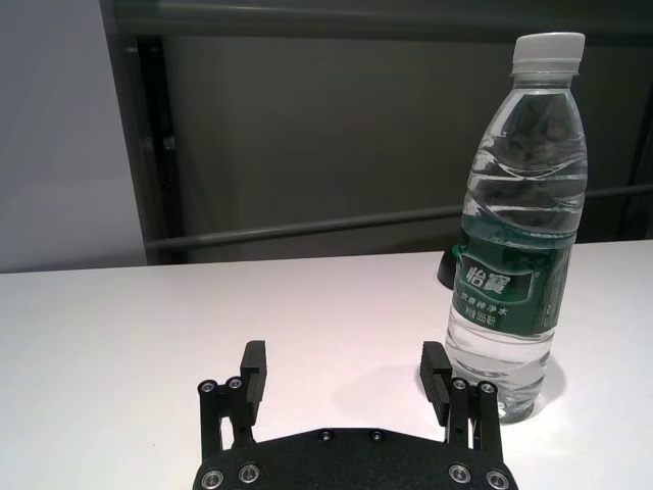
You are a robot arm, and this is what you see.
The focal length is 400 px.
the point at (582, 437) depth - 9.3 inches
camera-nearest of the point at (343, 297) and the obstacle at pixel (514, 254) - the obstacle at pixel (514, 254)
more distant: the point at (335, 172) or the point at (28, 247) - the point at (335, 172)
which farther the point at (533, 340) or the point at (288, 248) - the point at (288, 248)
